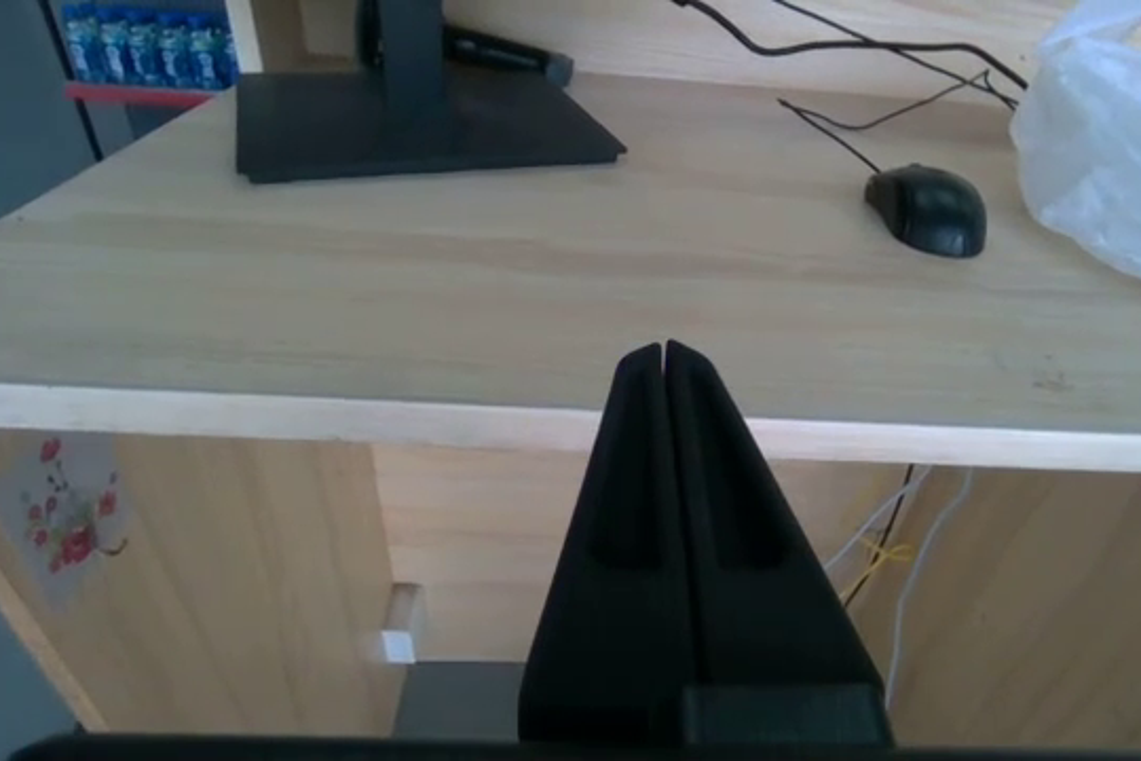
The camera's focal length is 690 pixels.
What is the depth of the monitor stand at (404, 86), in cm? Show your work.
True size ≈ 20.9 cm
Edge pixels: (237, 96), (545, 78)
Size in the image = √((545 - 237)² + (96 - 78)²) = 309 px
Depth = focal length · true size / size in the image = 690 · 20.9 / 309 = 46.7 cm
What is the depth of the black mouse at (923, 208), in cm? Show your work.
True size ≈ 6.8 cm
Edge pixels: (867, 194), (986, 224)
Size in the image = √((986 - 867)² + (224 - 194)²) = 123 px
Depth = focal length · true size / size in the image = 690 · 6.8 / 123 = 38.1 cm
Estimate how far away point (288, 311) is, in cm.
27.3
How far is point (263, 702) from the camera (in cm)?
57.1
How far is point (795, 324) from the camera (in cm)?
29.7
